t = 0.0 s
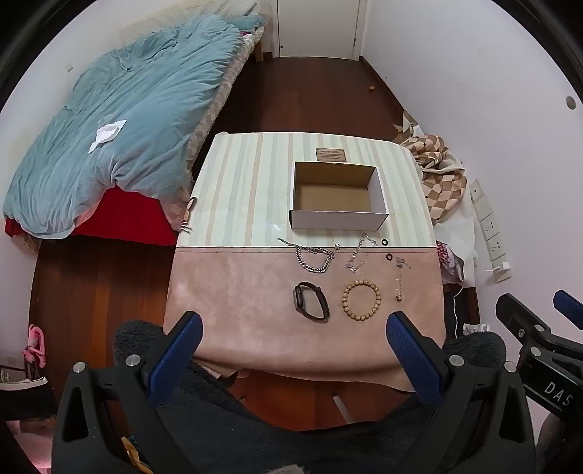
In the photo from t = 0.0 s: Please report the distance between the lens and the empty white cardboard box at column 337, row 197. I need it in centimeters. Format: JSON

{"estimate_cm": 47.8}

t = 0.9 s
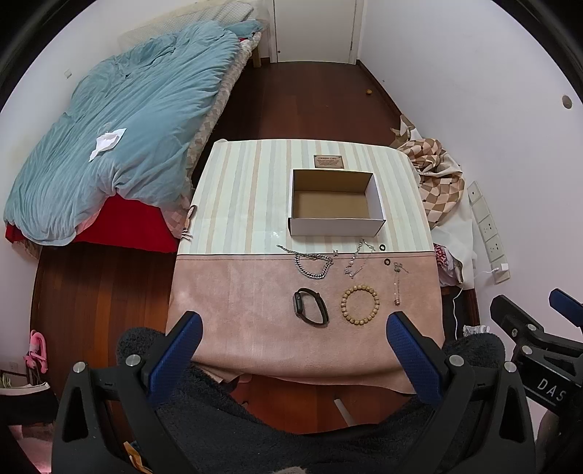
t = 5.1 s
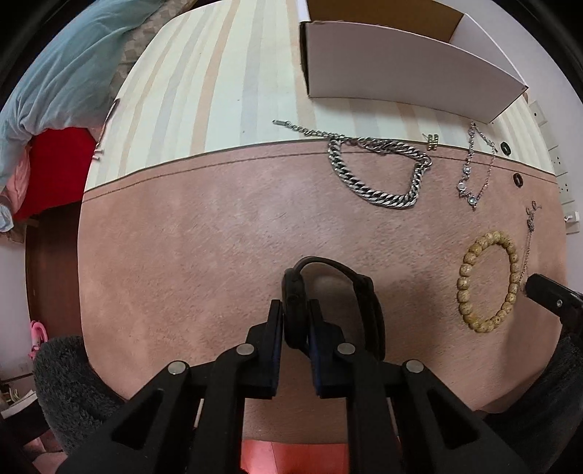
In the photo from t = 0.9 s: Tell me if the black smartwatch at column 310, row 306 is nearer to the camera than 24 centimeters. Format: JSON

{"estimate": false}

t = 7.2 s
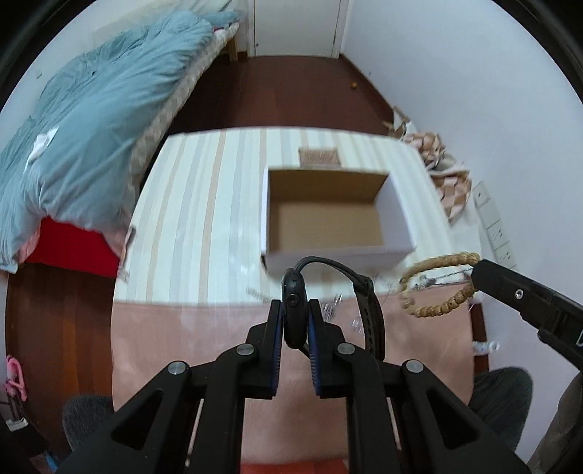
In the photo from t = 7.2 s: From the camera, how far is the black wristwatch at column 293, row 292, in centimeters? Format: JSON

{"estimate_cm": 10.2}

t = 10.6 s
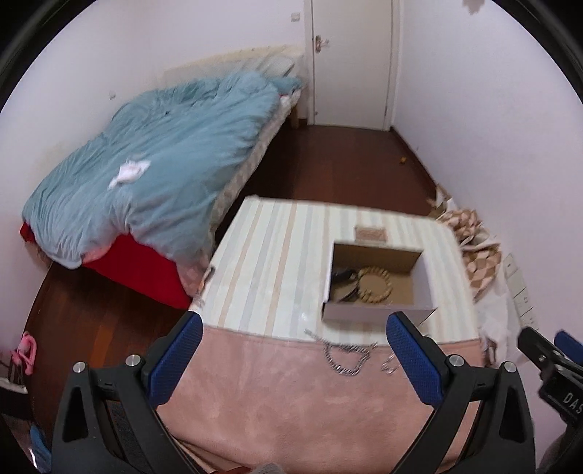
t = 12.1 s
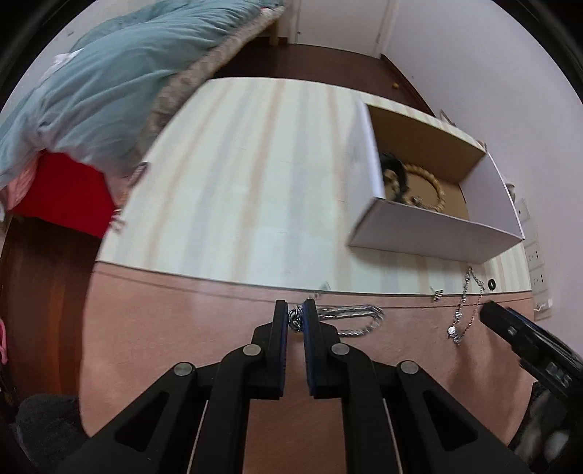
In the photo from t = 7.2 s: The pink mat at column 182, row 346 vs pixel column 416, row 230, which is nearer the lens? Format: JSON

{"estimate": "pink mat at column 182, row 346"}

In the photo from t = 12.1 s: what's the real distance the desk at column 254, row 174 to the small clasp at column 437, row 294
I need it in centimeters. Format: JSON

{"estimate_cm": 21.6}

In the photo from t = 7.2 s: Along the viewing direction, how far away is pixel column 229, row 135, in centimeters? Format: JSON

{"estimate_cm": 40.1}

